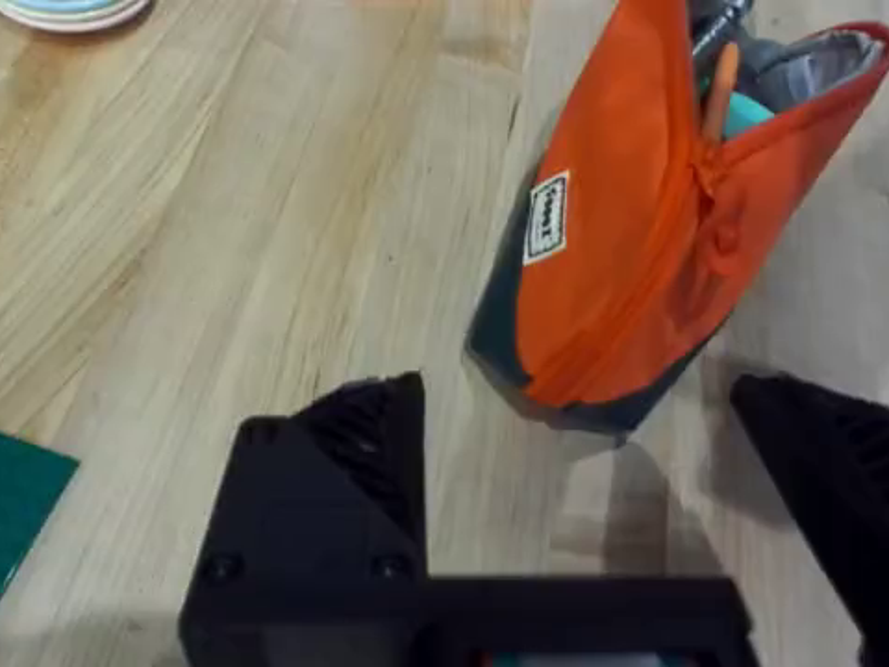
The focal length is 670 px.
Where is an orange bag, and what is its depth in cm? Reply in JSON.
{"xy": [662, 206], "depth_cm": 21.4}
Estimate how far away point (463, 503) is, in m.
0.25
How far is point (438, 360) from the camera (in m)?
0.28
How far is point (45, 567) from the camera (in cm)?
22.0
